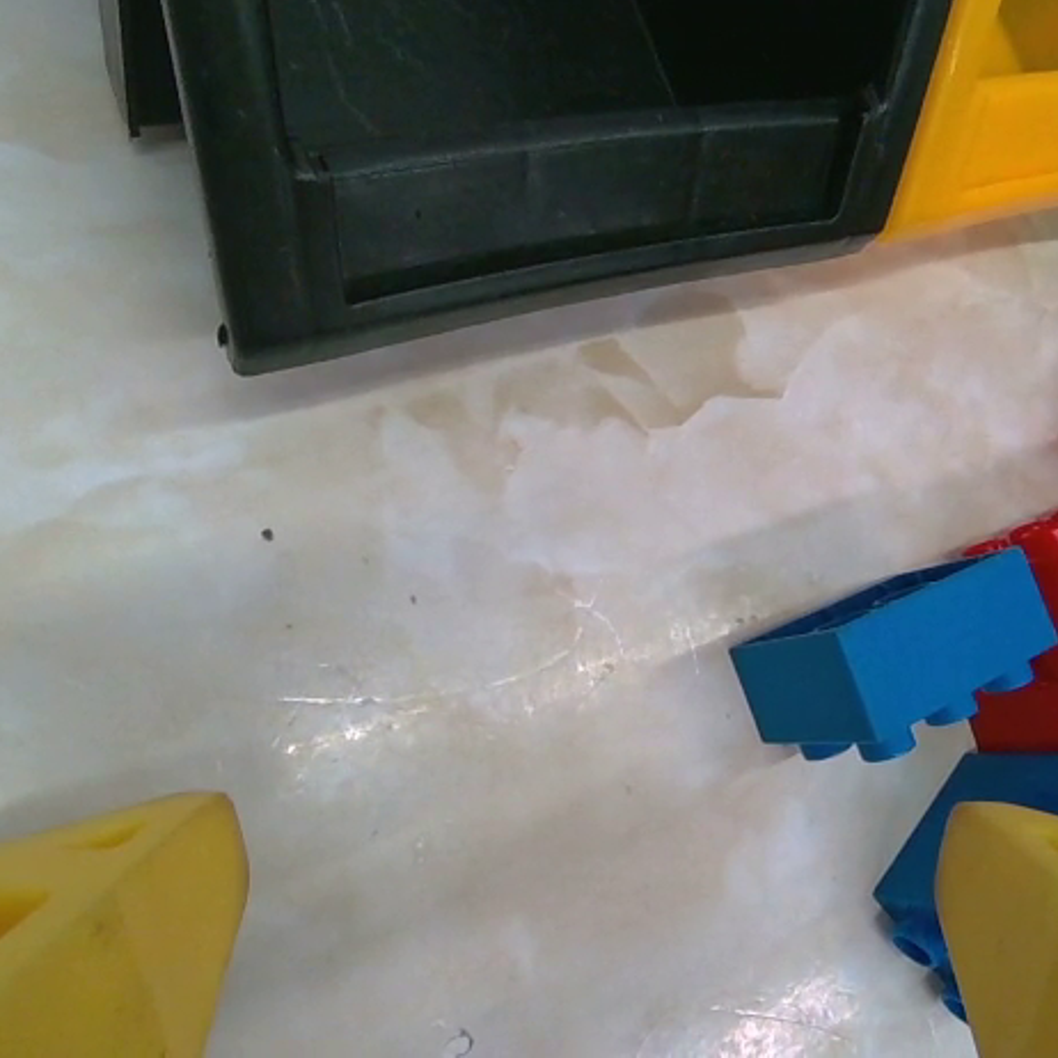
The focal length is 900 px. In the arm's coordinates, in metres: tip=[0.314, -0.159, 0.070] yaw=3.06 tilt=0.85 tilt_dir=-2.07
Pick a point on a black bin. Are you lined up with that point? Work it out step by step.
Black bin: pixel (557, 166)
Spot straight below the gripper: (439, 827)
Error right in the image ≈ -0.002 m
Error up in the image ≈ 0.092 m
Image right, in the arm's axes = (cos(yaw), sin(yaw)) = (cos(3.06), sin(3.06)) = (-0.997, 0.082)
Image up, in the arm's axes = (-sin(yaw), cos(yaw)) = (-0.082, -0.997)
Move = error right × image right + error up × image up = -0.002 × (-0.997, 0.082) + 0.092 × (-0.082, -0.997) = (-0.006, -0.092) m
Target = tip + move = (0.314, -0.159) + (-0.006, -0.092) = (0.308, -0.251) m
Distance to move = √((-0.006)² + (-0.092)²) = 0.092 m
Lined up (within 0.02 m)? 0.092 ≥ 0.02, so no
